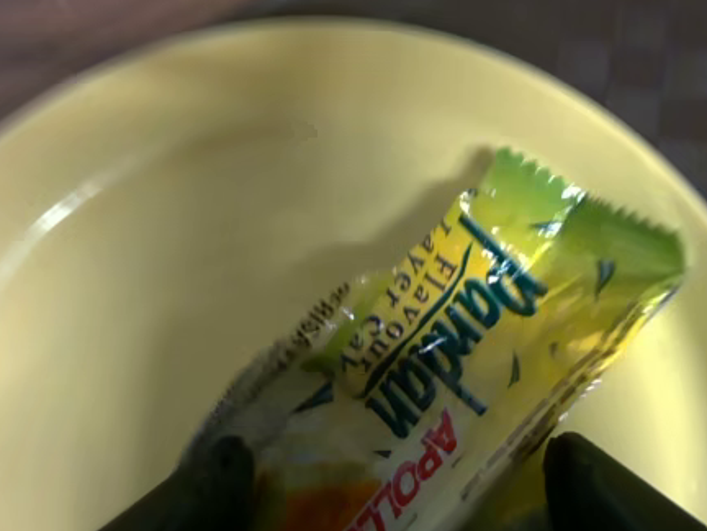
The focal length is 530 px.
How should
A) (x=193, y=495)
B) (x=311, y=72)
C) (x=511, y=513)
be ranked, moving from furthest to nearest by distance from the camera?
1. (x=311, y=72)
2. (x=511, y=513)
3. (x=193, y=495)

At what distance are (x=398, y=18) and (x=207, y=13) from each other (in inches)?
2.18

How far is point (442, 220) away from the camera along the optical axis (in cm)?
10.1

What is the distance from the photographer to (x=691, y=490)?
86mm

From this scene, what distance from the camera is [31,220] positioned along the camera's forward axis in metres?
0.122

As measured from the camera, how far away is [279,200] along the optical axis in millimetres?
122

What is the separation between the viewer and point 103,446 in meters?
0.114

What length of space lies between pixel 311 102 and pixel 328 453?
0.239 feet

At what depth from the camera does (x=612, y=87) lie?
0.404 feet

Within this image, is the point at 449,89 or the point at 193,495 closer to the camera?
the point at 193,495

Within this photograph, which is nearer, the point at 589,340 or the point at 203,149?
the point at 589,340

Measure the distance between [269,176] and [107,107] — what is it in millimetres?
37

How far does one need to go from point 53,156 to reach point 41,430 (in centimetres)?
5.9

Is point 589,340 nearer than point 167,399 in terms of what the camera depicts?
Yes

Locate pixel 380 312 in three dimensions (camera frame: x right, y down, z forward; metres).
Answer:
(0.005, 0.008, 0.097)

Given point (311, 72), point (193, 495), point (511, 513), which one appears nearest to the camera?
point (193, 495)

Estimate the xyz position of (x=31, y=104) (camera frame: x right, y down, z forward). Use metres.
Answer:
(-0.089, -0.045, 0.155)

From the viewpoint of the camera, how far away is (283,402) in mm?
97

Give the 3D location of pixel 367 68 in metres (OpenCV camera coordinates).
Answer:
(0.003, -0.041, 0.112)

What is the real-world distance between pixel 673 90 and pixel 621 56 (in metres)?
0.015

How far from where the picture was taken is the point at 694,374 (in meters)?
0.088

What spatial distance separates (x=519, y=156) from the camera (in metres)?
0.103

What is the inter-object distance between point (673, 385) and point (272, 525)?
7.5cm
